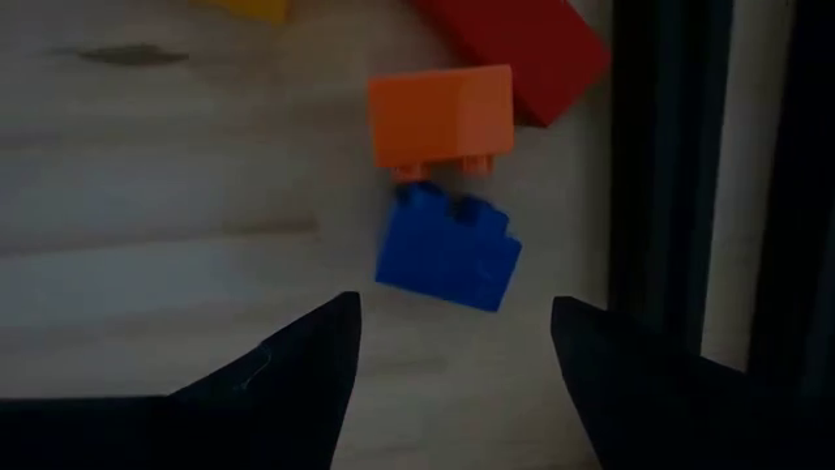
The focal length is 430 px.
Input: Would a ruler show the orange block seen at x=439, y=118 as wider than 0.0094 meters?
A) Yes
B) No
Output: A
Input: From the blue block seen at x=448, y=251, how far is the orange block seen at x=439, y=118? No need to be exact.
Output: 0.03 meters
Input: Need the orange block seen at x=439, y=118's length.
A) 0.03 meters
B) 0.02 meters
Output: A
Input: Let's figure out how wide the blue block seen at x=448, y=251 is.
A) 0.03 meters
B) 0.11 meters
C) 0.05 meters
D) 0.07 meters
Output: A
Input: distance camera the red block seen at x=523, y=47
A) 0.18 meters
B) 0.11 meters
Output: B
